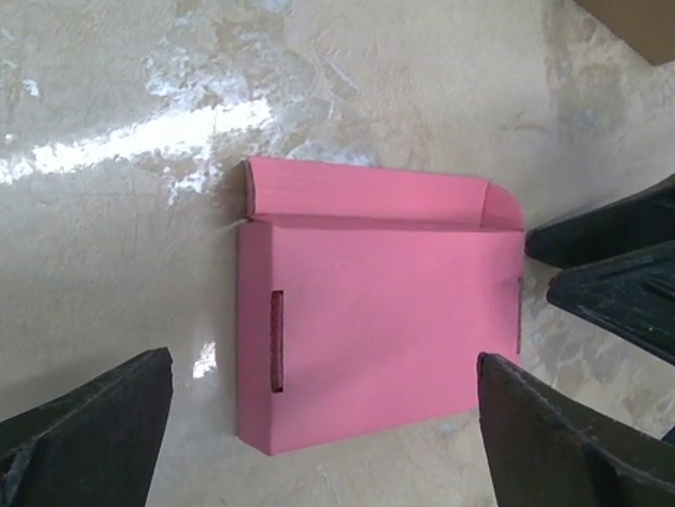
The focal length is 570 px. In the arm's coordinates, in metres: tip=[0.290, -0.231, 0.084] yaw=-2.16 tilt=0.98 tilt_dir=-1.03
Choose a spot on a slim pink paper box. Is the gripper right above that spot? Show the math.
Slim pink paper box: pixel (381, 275)
Spot straight below the gripper: (223, 340)
Gap right in the picture ≈ 0.051 m
Gap up in the picture ≈ 0.024 m
Picture right, in the arm's axes = (cos(yaw), sin(yaw)) = (cos(-2.16), sin(-2.16)) = (-0.556, -0.831)
Picture up, in the arm's axes = (-sin(yaw), cos(yaw)) = (0.831, -0.556)
Move = gap right × picture right + gap up × picture up = 0.051 × (-0.556, -0.831) + 0.024 × (0.831, -0.556) = (-0.008, -0.056) m
Goal = tip + move = (0.290, -0.231) + (-0.008, -0.056) = (0.282, -0.287) m
Length of the move = √((-0.008)² + (-0.056)²) = 0.057 m
Lined up (within 0.02 m)? 0.057 ≥ 0.02, so no
